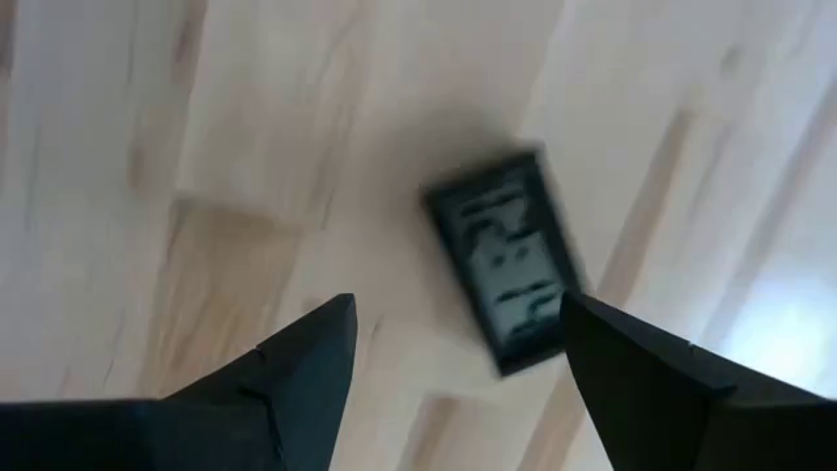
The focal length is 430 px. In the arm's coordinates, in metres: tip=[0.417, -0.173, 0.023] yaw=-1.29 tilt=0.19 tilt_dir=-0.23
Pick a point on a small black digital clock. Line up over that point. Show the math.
Small black digital clock: pixel (492, 211)
Going straight down, the gripper lands at: (459, 289)
Offset right in the picture ≈ 0.009 m
Offset up in the picture ≈ 0.023 m
Picture right, in the arm's axes = (cos(yaw), sin(yaw)) = (cos(-1.29), sin(-1.29)) = (0.277, -0.961)
Picture up, in the arm's axes = (-sin(yaw), cos(yaw)) = (0.961, 0.277)
Move = offset right × picture right + offset up × picture up = 0.009 × (0.277, -0.961) + 0.023 × (0.961, 0.277) = (0.025, -0.002) m
New position = tip + move = (0.417, -0.173) + (0.025, -0.002) = (0.442, -0.175) m
Length of the move = √(0.025² + (-0.002)²) = 0.025 m
Already lined up (within 0.02 m)? 0.025 ≥ 0.02, so no
